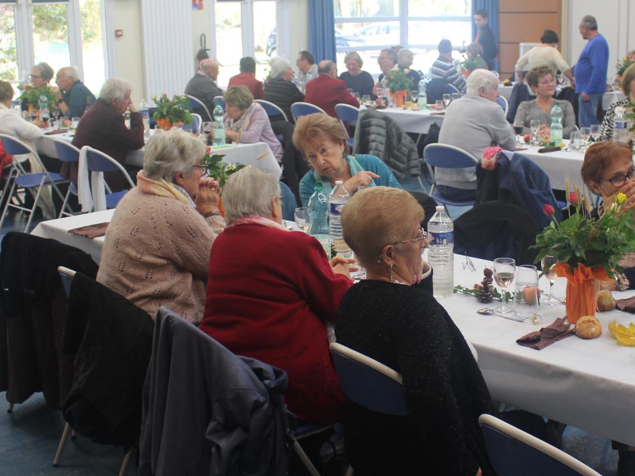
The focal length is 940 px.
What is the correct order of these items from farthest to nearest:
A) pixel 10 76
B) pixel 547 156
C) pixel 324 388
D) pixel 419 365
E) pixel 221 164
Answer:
pixel 10 76
pixel 547 156
pixel 221 164
pixel 324 388
pixel 419 365

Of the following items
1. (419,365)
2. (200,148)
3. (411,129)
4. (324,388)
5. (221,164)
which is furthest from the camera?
(411,129)

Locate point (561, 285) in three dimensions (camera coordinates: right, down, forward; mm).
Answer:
(904, 175, 3439)

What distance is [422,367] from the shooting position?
2.45 metres

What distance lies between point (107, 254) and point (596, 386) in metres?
1.90

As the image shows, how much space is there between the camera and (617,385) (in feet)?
8.54

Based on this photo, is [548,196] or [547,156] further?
[547,156]

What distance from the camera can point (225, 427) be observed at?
277 centimetres

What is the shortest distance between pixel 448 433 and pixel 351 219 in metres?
0.65

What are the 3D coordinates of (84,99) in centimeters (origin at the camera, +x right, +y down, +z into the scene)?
(-225, -134, 930)

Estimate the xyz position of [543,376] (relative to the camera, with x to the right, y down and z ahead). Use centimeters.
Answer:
(68, 42, 279)

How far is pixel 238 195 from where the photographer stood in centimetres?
318

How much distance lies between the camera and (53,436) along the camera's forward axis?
4.12 m

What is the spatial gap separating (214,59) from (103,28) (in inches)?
66.3

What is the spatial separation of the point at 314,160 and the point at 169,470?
1.96 metres

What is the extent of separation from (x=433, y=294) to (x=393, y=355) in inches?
33.8

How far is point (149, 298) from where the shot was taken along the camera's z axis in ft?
11.7

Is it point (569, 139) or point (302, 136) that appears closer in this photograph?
point (302, 136)

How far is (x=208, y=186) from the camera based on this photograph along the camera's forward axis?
14.1ft

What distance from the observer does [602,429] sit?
2.71 m

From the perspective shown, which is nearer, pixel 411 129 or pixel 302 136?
pixel 302 136

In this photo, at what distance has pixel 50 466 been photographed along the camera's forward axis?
386 centimetres

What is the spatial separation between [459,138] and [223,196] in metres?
3.59
